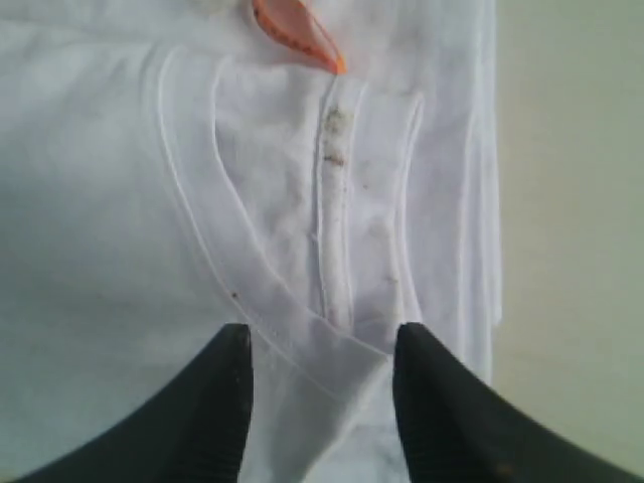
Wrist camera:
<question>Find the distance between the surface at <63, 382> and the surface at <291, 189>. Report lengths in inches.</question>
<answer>Best guess: 4.9 in.</answer>
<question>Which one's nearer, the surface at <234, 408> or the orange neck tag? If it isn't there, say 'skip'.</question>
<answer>Looks like the surface at <234, 408>.</answer>
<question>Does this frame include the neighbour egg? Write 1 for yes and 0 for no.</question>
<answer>0</answer>
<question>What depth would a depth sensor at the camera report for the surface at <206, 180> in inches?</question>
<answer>7.6 in.</answer>
